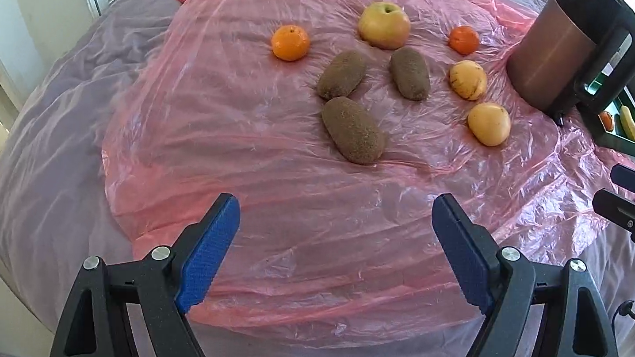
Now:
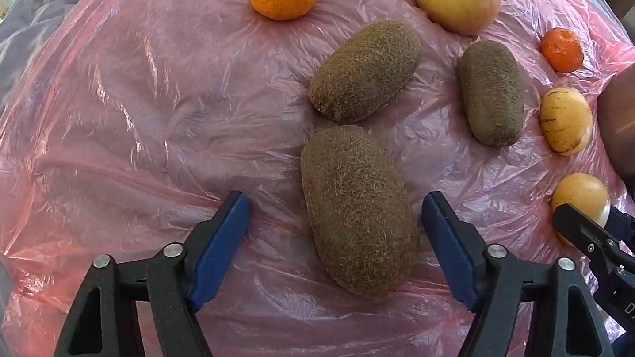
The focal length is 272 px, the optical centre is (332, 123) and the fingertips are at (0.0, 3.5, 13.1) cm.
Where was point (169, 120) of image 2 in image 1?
[249, 113]
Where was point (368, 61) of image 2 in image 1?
[342, 70]
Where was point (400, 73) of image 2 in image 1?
[359, 74]
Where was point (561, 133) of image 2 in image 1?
[462, 86]
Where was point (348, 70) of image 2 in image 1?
[334, 75]
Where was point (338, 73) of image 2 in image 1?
[330, 77]
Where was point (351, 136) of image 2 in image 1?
[341, 99]
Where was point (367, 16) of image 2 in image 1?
[336, 50]
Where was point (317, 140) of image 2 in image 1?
[327, 104]
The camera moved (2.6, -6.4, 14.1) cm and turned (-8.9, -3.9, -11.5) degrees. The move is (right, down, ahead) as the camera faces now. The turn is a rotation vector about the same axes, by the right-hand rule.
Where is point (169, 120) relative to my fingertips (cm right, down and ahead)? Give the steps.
Same point in image 1: (249, 113)
Lens distortion: too large to triangulate
Depth by eye: about 11.3 cm
Right of the camera: about -7.8 cm
Down from the camera: about -0.2 cm
From the fingertips = (right, down, depth) - fingertips = (-7.8, -0.2, 11.3) - (0.0, 3.5, 13.1) = (-7.8, -3.7, -1.8) cm
If I closed now, would that point be between the fingertips? no
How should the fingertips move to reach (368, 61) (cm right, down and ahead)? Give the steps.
Same point in image 1: (342, 70)
Lens distortion: small
With the camera's turn undone = (342, 70) rotated by (8.9, 3.9, 11.5) degrees = (377, 29)
Parallax in y = 29 - 61 = -32 px
Pixels from centre = 29 - 123 = -94 px
Depth = (focal length * move down - pixels from centre * move ahead) / parallax = (272 * (-6.4) - (-94) * 14.1) / (-32) = (-1740.8 - (-1325.4)) / (-32) = -415.4 / (-32) = 13.0 cm
Right of the camera = (x - centre x) * depth / focal length = (368 - 332) * 13.0 / 272 = 1.7 cm
Down from the camera = (y - centre y) * depth / focal length = (61 - 123) * 13.0 / 272 = -3.0 cm
From the fingertips = (right, down, depth) - fingertips = (1.7, -3.0, 13.0) - (0.0, 3.5, 13.1) = (1.7, -6.5, -0.1) cm
If I closed now, would that point be between the fingertips? no
